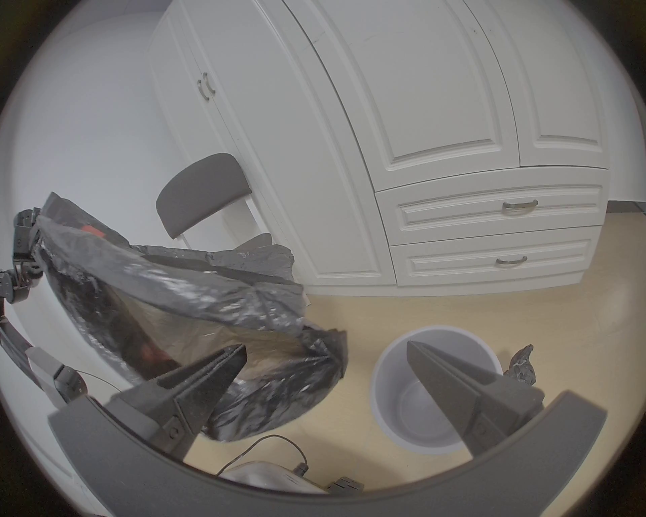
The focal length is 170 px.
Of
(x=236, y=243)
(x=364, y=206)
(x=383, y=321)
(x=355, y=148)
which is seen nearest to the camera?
(x=355, y=148)

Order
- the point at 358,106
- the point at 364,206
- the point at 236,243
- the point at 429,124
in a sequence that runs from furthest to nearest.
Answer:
the point at 236,243 → the point at 364,206 → the point at 358,106 → the point at 429,124

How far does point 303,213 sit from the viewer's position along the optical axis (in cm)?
61.2

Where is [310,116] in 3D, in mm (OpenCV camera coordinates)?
(-35, -385, 390)

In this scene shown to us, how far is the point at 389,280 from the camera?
0.644m

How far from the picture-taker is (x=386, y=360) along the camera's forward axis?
0.301 metres

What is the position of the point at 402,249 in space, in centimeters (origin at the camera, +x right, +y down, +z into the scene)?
(25.9, -3.1, 53.9)

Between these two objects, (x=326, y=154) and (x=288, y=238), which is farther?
(x=288, y=238)

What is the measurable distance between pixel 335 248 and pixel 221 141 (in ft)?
2.026

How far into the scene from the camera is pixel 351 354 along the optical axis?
0.567 m

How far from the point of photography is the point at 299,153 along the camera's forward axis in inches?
18.67

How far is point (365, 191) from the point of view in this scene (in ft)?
1.553

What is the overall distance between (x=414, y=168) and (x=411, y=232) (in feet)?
0.614

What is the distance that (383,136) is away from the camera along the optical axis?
361mm

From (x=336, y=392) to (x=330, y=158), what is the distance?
0.707m

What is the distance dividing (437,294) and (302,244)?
1.887 ft

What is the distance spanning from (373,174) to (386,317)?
0.510m

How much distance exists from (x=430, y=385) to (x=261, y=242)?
1.904 ft

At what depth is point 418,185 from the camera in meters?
0.398

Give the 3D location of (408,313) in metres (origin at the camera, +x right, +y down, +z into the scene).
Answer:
(0.328, 0.205, 0.607)

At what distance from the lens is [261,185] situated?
1.984 ft

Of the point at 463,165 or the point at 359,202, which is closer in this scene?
the point at 463,165

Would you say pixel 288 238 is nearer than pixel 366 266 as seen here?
No
